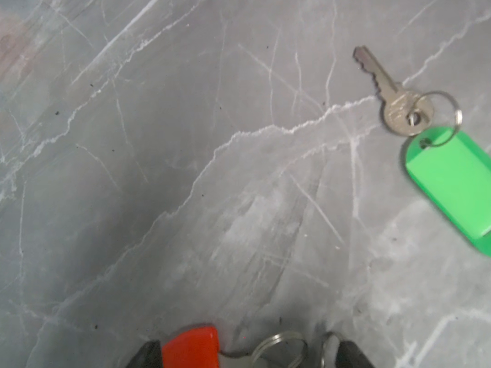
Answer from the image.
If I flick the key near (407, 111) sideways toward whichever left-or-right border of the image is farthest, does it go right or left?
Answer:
left
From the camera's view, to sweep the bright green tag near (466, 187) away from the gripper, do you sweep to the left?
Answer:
no
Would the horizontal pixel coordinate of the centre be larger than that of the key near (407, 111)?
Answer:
no
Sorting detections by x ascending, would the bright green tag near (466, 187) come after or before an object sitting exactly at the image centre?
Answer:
after
